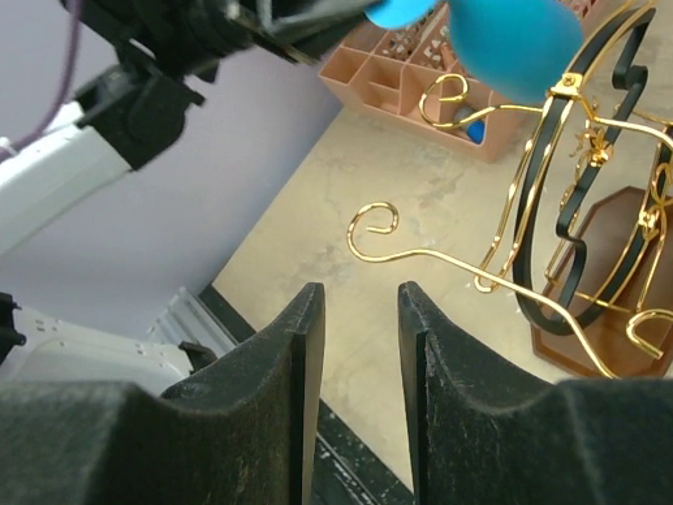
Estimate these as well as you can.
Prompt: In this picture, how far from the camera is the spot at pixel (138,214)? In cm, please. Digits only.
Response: 81

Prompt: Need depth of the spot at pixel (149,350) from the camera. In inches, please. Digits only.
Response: 23

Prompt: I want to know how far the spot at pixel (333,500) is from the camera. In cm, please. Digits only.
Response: 60

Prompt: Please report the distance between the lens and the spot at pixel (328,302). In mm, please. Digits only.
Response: 734

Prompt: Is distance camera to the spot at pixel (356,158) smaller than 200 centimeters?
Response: yes

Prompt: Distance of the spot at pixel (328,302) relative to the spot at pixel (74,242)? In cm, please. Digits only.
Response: 39

